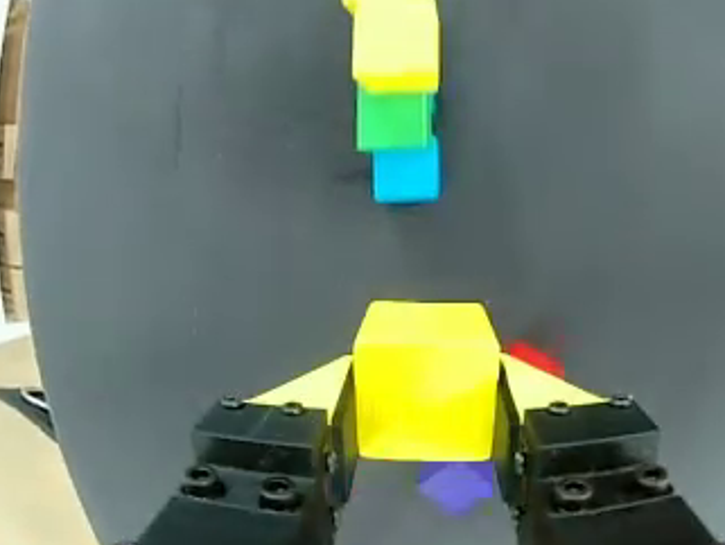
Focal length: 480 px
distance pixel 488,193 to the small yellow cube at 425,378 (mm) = 171
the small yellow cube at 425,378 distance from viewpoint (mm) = 95
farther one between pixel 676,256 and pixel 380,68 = pixel 676,256
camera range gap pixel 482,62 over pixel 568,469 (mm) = 157
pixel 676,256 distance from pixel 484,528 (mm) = 210
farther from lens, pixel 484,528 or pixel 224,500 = pixel 484,528
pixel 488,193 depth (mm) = 244
